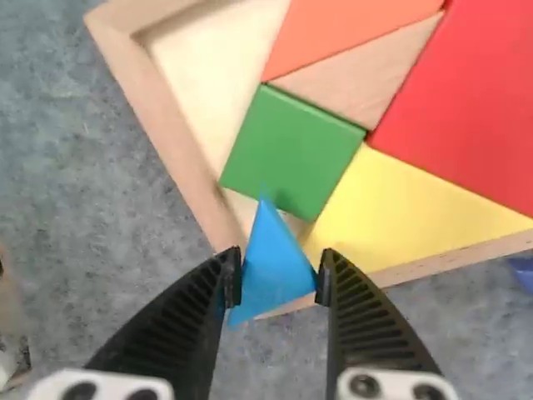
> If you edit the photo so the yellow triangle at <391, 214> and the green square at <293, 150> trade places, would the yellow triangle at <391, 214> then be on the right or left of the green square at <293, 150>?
left
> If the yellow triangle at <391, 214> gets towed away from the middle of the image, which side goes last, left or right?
left
